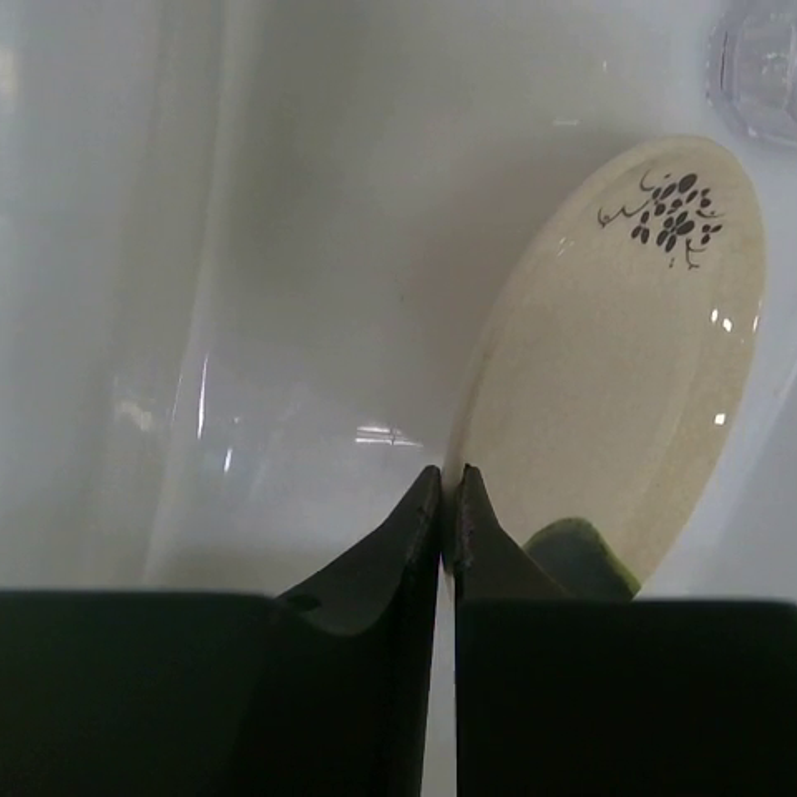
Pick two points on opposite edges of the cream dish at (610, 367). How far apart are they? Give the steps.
Physical size ~ 12.5 cm
Edges: (554, 520), (694, 138)
Size in pixels = sqrt((694 - 554)**2 + (520 - 138)**2) = 407 px
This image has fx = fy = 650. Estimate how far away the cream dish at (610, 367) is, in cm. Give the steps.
Distance = focal length * physical size / size in pixels = 650 * 12.5 / 407 = 20.0 cm
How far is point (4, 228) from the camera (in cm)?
15.6
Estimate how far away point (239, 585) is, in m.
0.222
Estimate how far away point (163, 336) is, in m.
0.180
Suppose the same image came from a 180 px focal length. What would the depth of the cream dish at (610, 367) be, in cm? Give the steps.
Distance = focal length * physical size / size in pixels = 180 * 12.5 / 407 = 5.5 cm
